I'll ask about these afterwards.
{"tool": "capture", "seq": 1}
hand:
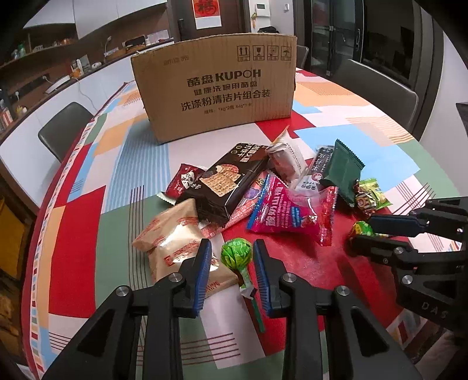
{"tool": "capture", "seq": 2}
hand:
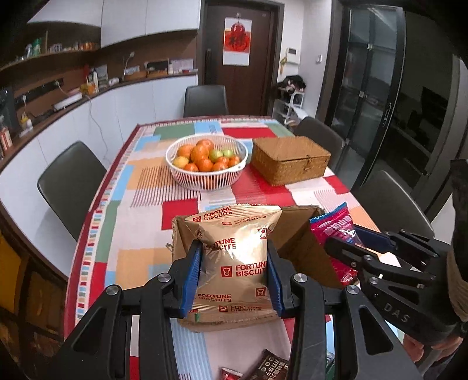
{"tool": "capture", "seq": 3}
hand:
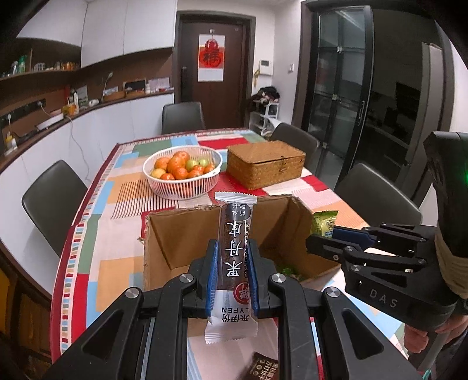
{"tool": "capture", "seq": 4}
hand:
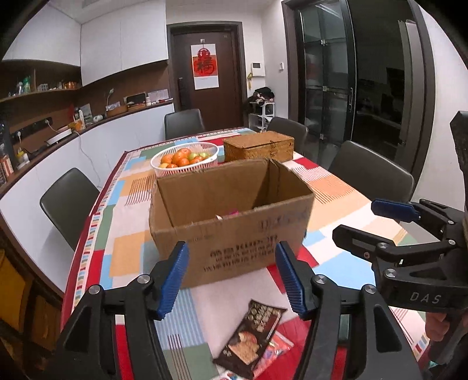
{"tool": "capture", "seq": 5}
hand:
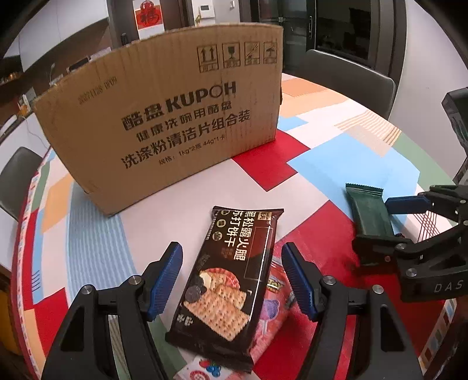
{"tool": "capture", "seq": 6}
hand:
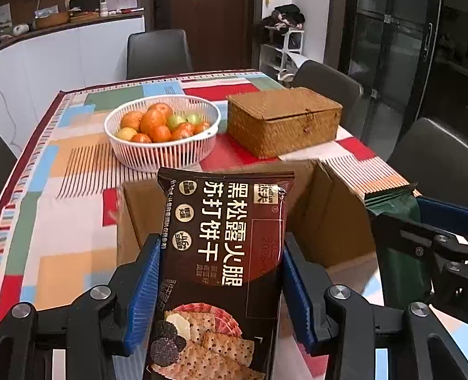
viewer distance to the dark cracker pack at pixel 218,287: 101 millimeters
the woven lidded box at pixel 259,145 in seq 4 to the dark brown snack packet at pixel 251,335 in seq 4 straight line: 551 millimeters
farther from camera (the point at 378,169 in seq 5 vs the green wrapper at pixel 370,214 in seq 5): the point at 378,169 in seq 5
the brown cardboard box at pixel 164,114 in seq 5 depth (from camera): 129 millimeters
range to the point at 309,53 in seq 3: 1287 millimeters
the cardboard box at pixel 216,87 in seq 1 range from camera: 215 millimeters
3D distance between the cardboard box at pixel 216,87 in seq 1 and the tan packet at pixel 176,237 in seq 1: 204 millimeters
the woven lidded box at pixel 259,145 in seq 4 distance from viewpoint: 597 millimeters
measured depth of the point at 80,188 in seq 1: 228 millimeters
